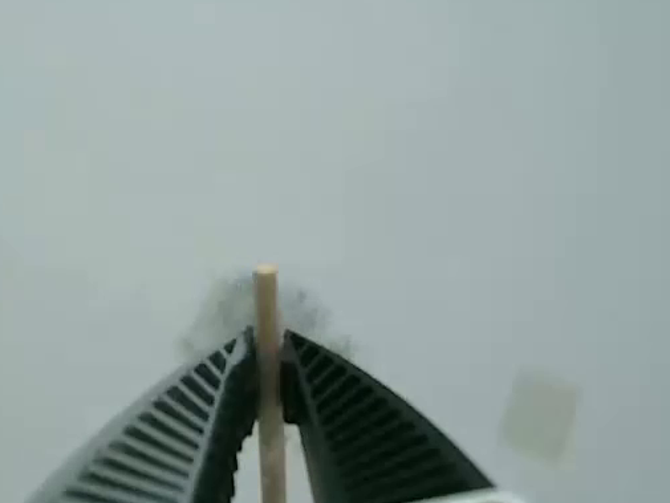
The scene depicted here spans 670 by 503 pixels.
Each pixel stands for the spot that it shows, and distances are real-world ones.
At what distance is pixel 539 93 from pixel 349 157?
16.0cm

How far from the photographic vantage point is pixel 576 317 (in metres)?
0.47

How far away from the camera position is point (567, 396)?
462 millimetres

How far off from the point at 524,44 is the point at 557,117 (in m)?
0.06

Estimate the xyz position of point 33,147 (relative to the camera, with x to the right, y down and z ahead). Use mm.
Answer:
(-214, -74, 421)

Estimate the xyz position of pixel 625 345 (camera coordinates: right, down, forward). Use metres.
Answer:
(0.223, 0.072, 0.470)

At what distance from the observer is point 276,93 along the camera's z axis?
0.45m

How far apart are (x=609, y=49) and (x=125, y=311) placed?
1.391 ft

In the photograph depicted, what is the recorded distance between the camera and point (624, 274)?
47.5 centimetres

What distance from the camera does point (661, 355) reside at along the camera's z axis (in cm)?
47.3

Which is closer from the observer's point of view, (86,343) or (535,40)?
(86,343)

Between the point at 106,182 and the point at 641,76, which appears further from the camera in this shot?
the point at 641,76

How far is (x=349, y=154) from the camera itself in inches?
17.77

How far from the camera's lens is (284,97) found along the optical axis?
44.7cm

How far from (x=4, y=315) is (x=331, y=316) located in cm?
22.8

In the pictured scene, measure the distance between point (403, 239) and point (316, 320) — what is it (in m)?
0.09

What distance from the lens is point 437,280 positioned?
17.92 inches

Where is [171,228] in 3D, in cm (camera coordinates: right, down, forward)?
(-11.8, -1.6, 43.0)

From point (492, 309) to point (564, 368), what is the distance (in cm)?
7.0

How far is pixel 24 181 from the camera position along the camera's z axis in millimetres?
419
